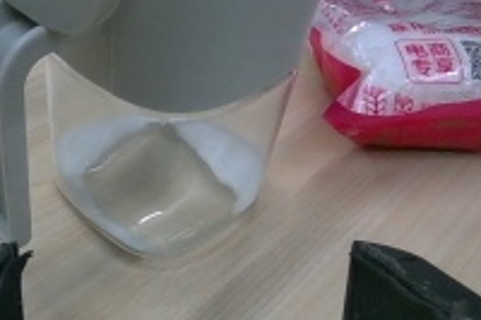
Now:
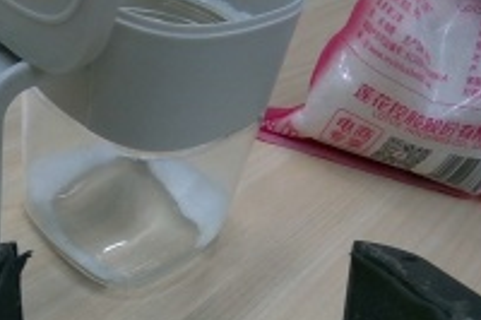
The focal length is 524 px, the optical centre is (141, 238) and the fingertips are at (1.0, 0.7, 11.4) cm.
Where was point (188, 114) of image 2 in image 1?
[215, 70]
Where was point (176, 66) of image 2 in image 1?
[197, 18]
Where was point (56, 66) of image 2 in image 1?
[72, 26]
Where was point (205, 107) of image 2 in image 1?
[232, 60]
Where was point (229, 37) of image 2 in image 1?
out of view
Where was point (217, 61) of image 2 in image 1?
[240, 10]
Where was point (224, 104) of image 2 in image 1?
[252, 57]
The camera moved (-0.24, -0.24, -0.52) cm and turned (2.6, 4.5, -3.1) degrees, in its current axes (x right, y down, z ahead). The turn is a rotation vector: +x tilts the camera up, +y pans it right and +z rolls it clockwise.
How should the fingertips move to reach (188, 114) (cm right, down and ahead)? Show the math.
In image 1: (215, 70)
Lens distortion: small
With the camera's turn undone = (215, 70) rotated by (-2.6, -4.5, 3.1) degrees = (181, 100)
Disparity in y = 100 − 114 = -14 px
Pixels from centre = 100 − 238 = -138 px
Depth = (focal length × move down − pixels from centre × move ahead) / disparity = (524 × (-0.24) − (-138) × (-0.52)) / (-14) = (-125.76 − 71.76) / (-14) = -197.52 / (-14) = 14.1 cm
Right of the camera = (x − centre x) × depth / focal length = (188 − 141) × 14.1 / 524 = 1.3 cm
Down from the camera = (y − centre y) × depth / focal length = (114 − 238) × 14.1 / 524 = -3.3 cm
Offset = (right, down, depth) − fingertips = (1.3, -3.3, 14.1) − (1.0, 0.7, 11.4) = (0.3, -4.0, 2.7) cm
Between the fingers? no
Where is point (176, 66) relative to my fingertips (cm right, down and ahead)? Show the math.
In image 1: (197, 18)
Lens distortion: small
With the camera's turn undone = (197, 18) rotated by (-2.6, -4.5, 3.1) degrees = (166, 49)
Disparity in y = 49 − 66 = -17 px
Pixels from centre = 49 − 238 = -189 px
Depth = (focal length × move down − pixels from centre × move ahead) / disparity = (524 × (-0.24) − (-189) × (-0.52)) / (-17) = (-125.76 − 98.28) / (-17) = -224.04 / (-17) = 13.2 cm
Right of the camera = (x − centre x) × depth / focal length = (176 − 141) × 13.2 / 524 = 0.9 cm
Down from the camera = (y − centre y) × depth / focal length = (66 − 238) × 13.2 / 524 = -4.3 cm
Offset = (right, down, depth) − fingertips = (0.9, -4.3, 13.2) − (1.0, 0.7, 11.4) = (-0.1, -5.0, 1.8) cm
Between the fingers? no
